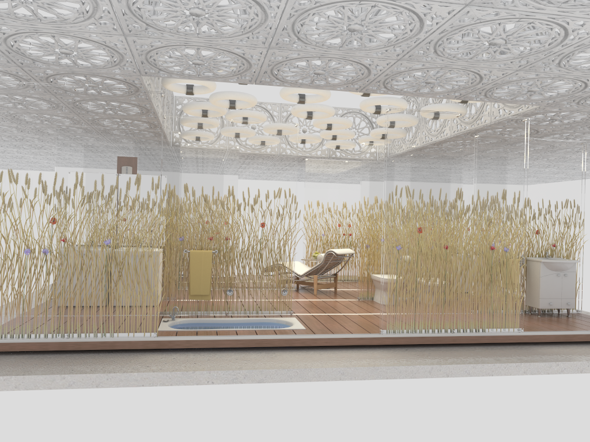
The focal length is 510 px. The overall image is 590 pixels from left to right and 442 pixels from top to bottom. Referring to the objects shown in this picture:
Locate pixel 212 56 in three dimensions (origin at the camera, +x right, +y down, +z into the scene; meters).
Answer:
(-0.77, -1.54, 4.77)

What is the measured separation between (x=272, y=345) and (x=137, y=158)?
97.6 inches

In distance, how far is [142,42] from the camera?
4.44m

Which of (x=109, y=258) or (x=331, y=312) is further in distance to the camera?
(x=331, y=312)

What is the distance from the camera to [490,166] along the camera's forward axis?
20.0 feet

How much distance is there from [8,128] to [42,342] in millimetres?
2190

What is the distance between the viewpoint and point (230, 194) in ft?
22.2

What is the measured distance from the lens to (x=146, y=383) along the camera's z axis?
186 inches

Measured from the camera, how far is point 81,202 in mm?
5263

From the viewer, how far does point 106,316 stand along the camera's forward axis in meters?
5.31

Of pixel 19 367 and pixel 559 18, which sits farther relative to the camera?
pixel 19 367

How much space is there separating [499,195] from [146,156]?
4.09 m

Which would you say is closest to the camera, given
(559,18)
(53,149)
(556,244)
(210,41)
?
(559,18)

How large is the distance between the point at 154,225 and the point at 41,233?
1.11m

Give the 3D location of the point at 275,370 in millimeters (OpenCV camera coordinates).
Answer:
(-193, 1449, 4953)

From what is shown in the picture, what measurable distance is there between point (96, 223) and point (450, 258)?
3966mm

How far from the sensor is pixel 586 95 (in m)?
5.78

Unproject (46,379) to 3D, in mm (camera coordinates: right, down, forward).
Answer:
(-2223, 1423, 4579)

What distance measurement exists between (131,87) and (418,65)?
10.8 ft

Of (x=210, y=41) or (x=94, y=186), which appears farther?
(x=94, y=186)

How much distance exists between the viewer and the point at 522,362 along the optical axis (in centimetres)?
543

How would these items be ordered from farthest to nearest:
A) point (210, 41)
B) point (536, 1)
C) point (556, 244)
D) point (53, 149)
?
point (556, 244)
point (53, 149)
point (210, 41)
point (536, 1)

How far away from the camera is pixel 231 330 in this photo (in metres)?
5.86
